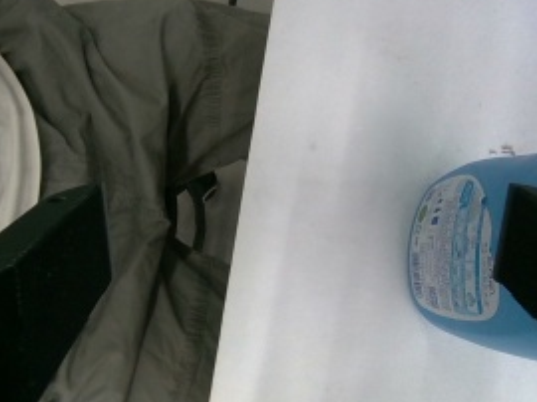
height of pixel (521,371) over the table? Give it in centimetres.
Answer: About 0.0 cm.
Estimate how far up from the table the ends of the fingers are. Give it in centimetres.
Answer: About 16.3 cm.
